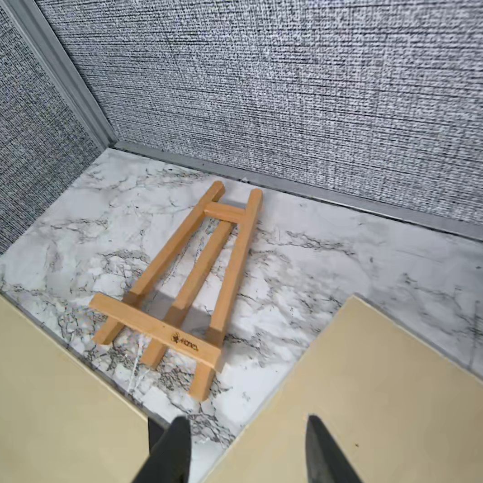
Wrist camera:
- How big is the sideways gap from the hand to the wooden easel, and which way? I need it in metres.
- My estimate is 0.157 m to the left.
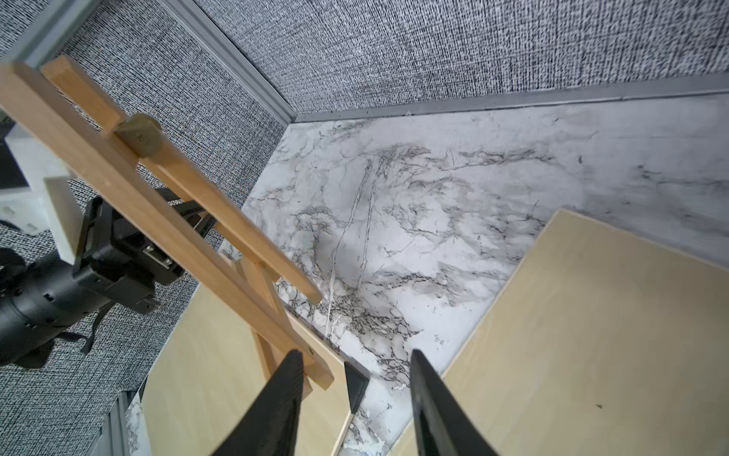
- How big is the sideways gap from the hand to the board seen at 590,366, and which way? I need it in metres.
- My estimate is 0.174 m to the right.
